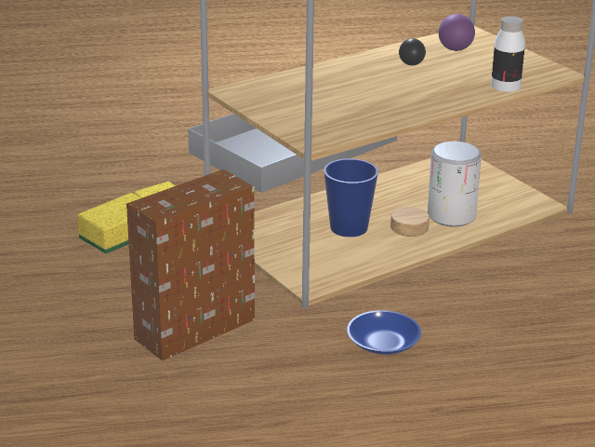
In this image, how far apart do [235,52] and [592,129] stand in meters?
0.73

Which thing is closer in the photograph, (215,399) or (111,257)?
(215,399)

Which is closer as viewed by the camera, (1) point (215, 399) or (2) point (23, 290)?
(1) point (215, 399)

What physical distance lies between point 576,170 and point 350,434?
2.166 feet

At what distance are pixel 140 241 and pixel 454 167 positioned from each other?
1.736 feet

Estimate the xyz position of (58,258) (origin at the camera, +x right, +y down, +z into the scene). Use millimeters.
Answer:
(-344, 50, 1872)

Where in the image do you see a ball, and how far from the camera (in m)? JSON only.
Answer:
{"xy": [456, 32], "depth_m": 1.948}

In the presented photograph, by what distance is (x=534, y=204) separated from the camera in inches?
79.45

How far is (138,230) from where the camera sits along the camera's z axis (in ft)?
5.23

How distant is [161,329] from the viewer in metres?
1.63

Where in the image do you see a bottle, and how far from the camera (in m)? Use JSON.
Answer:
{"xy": [509, 55], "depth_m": 1.822}

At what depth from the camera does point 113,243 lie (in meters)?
1.89

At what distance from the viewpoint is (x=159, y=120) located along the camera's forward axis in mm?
2295

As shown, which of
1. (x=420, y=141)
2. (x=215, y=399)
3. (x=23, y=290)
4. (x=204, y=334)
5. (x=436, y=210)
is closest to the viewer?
(x=215, y=399)

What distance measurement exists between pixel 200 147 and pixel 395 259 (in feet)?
1.47

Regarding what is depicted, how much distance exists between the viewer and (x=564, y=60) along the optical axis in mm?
2570

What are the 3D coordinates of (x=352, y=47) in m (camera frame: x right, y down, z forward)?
(0.111, -0.354, 2.619)

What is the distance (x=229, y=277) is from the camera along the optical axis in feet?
5.48

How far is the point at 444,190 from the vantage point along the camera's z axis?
6.309ft
